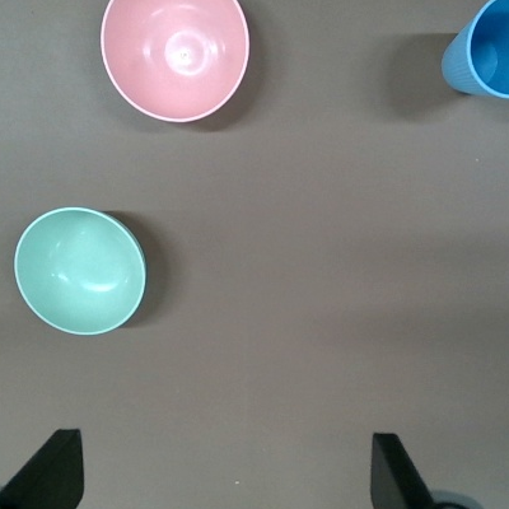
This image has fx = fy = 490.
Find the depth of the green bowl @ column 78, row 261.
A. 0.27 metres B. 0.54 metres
B. 0.54 metres
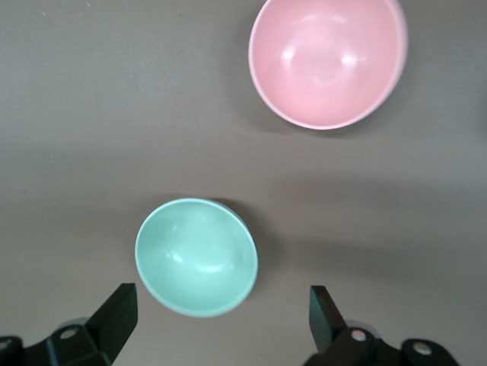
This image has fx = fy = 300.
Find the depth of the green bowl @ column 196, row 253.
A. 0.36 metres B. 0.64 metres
A. 0.36 metres
